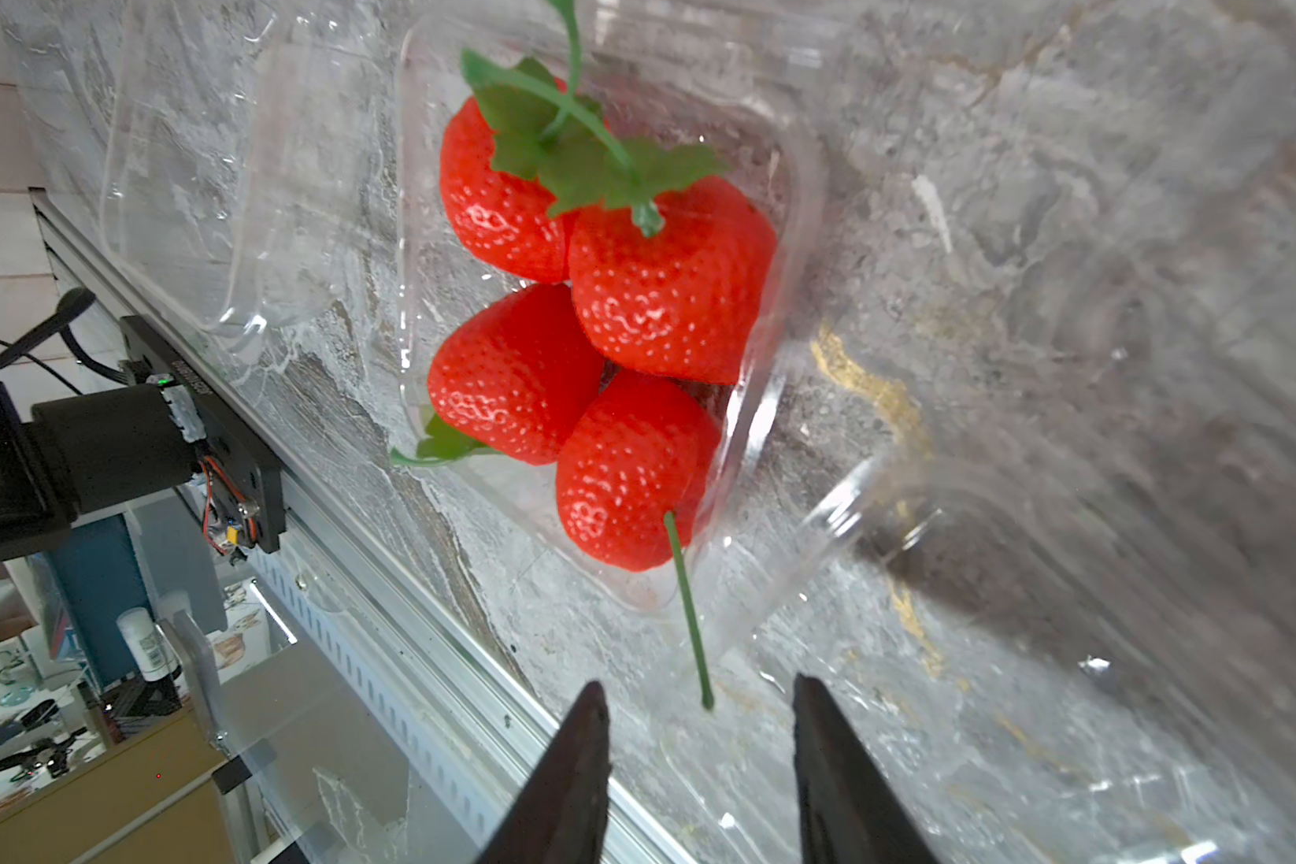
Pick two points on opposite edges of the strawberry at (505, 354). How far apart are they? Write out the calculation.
True span: about 3.4 cm
Opposite edges: (461, 327), (587, 406)
Span in the image = sqrt((587 - 461)^2 + (406 - 327)^2) = 149 px
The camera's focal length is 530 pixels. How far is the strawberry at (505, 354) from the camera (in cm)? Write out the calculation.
Depth = focal length * true span / span in the image = 530 * 3.4 / 149 = 12.1 cm
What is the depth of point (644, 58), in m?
0.117
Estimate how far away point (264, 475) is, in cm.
29.0
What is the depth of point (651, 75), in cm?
11.7
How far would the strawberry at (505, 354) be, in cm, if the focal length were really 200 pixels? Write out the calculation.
Depth = focal length * true span / span in the image = 200 * 3.4 / 149 = 4.6 cm
